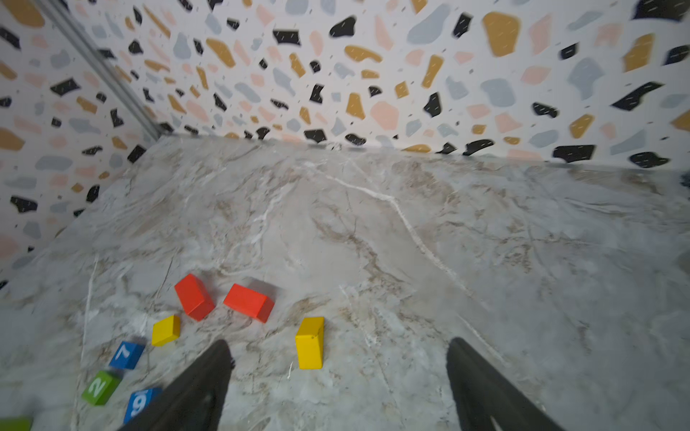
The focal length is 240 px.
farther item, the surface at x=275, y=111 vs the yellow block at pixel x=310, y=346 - the surface at x=275, y=111
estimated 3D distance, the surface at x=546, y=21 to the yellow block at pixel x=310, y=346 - 50 centimetres
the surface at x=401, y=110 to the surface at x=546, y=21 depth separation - 15 centimetres
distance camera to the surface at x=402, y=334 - 31 centimetres
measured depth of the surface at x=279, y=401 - 29 centimetres
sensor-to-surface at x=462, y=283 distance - 33 centimetres
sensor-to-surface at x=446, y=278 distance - 34 centimetres
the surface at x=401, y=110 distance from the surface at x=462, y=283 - 32 centimetres
